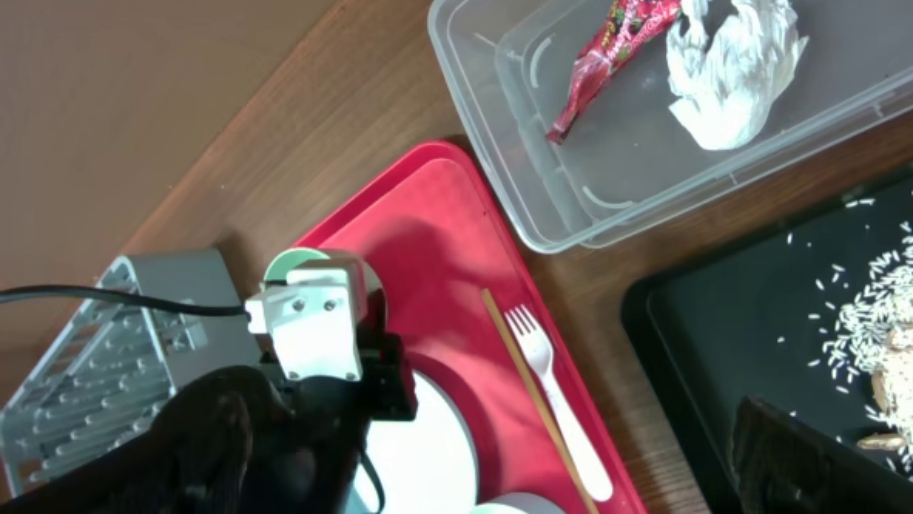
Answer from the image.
Which half of the frame is the better place to drop a tool that must not touch the white napkin at pixel 728,81, left or right?
left
In a horizontally flipped print of this photo, which half, right or left, should you tell a friend to check for the white napkin at pixel 728,81?
left
